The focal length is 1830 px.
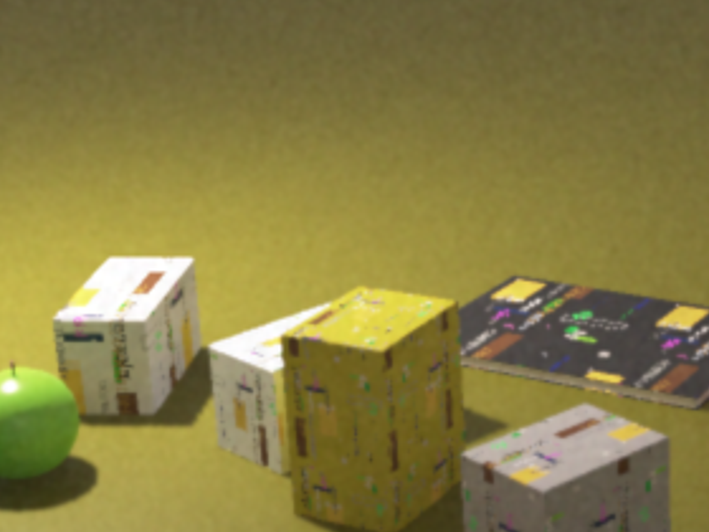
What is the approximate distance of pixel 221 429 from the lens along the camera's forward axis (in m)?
1.233

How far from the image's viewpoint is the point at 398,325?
109.7cm

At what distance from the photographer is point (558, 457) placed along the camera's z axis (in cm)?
97.5

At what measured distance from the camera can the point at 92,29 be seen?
2589 millimetres

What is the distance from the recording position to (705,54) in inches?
88.85

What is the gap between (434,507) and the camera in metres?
1.131

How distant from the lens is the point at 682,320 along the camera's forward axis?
1372 millimetres

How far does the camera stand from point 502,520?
3.194 feet

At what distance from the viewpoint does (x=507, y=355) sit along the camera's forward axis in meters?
1.330
